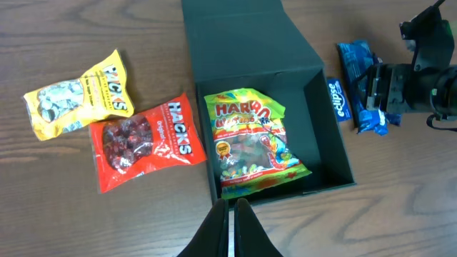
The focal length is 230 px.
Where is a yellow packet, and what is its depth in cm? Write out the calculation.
Position in the image: (76, 102)
Edge pixels: (28, 109), (125, 82)
Apparent size = √((125 - 28)² + (109 - 82)²) = 101 px
Actual size ≈ 15.3 cm
Distance = focal length × actual size / apparent size = 230 × 15.3 / 101 = 34.8 cm
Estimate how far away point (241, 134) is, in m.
0.373
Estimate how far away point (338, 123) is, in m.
0.340
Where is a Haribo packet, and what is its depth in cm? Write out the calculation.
Position in the image: (259, 165)
Edge pixels: (244, 88), (266, 187)
Apparent size = √((266 - 244)² + (187 - 88)²) = 101 px
Actual size ≈ 16.0 cm
Distance = focal length × actual size / apparent size = 230 × 16.0 / 101 = 36.4 cm
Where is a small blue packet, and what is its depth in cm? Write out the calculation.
Position in the image: (337, 93)
Edge pixels: (332, 79), (345, 120)
Apparent size = √((345 - 332)² + (120 - 79)²) = 43 px
Actual size ≈ 7.7 cm
Distance = focal length × actual size / apparent size = 230 × 7.7 / 43 = 41.2 cm
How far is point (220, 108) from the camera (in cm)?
38.6
